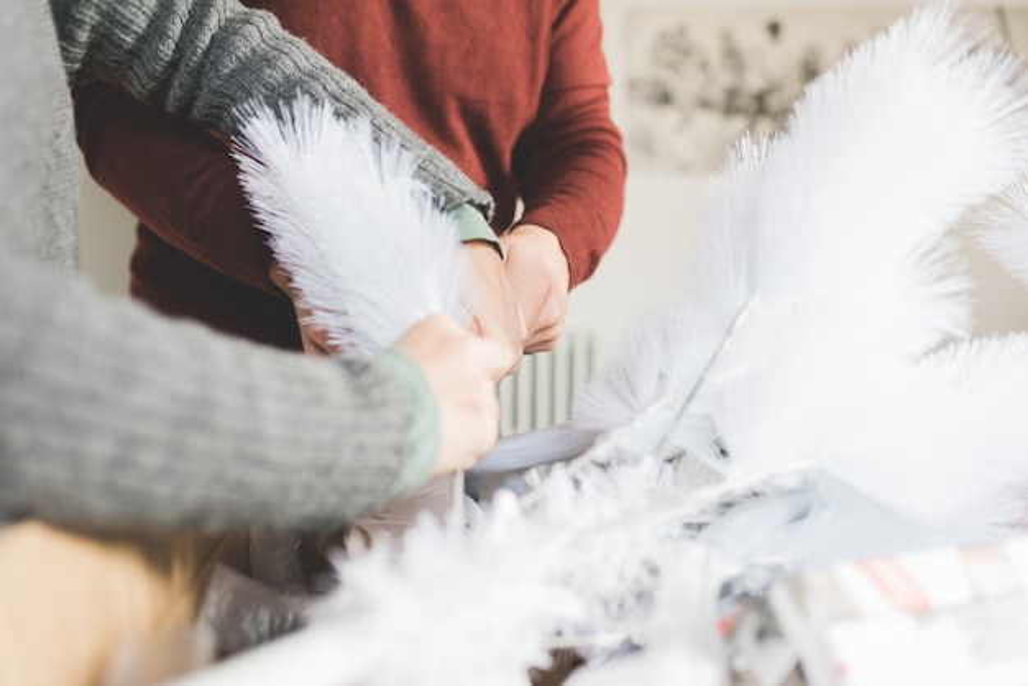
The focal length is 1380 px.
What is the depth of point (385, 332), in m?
1.046
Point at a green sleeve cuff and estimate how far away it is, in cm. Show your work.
Pixel: (417, 422)
Endpoints: (406, 353), (421, 484)
Size in the image = √((421 − 406)² + (484 − 353)²) = 132 px
Real size ≈ 9.0 cm
Distance from the camera = focal length × real size ÷ size in the image = 1380 × 9.0 ÷ 132 = 94.1 cm
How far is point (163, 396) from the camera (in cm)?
85.0
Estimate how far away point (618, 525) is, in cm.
94.0
